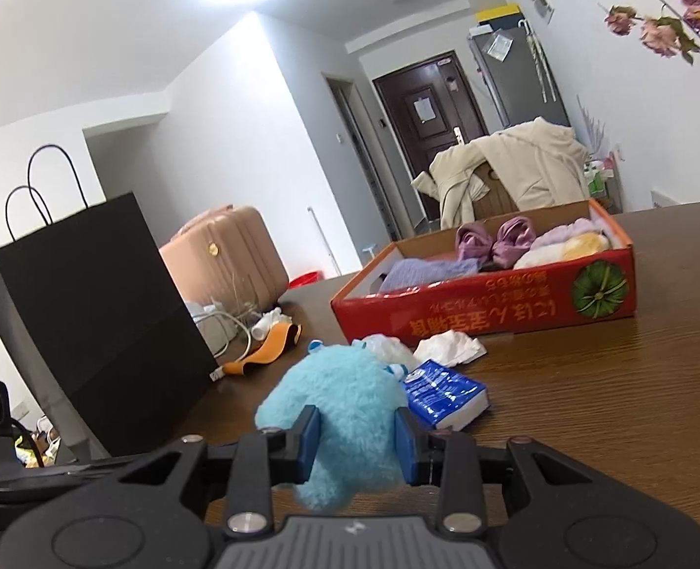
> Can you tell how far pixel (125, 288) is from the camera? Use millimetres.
426 mm
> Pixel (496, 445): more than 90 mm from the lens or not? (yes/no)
Yes
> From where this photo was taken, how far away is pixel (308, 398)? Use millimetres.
143 mm
